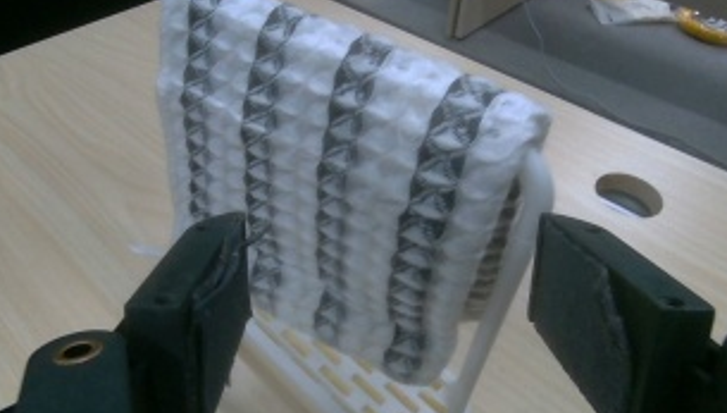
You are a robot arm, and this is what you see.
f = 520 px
Prompt: I need the actual distance from the spot at pixel (153, 352) to the cloth at (339, 165), not the on-screen one. Roughly is fine.
Response: 103 millimetres

Prompt: Work out how far the cloth at (339, 165) is from the camera's viewpoint. Roughly is fine.
Response: 163 millimetres

Prompt: For the spot at pixel (661, 118) and the spot at pixel (418, 239), which is farther from the camera?
Response: the spot at pixel (661, 118)

Prompt: What's nearer the camera in this picture, the spot at pixel (663, 239) or the spot at pixel (594, 397)?
Response: the spot at pixel (594, 397)

Prompt: If you measured from the camera, would the spot at pixel (153, 352) or the spot at pixel (451, 304) be closer?
Response: the spot at pixel (153, 352)

Prompt: how far the spot at pixel (661, 118) from the spot at pixel (663, 239)
Roughly is fine.
Response: 1438 millimetres

Prompt: How far from the camera would you say the spot at pixel (425, 263) is? Roughly is fine.
Response: 160 millimetres

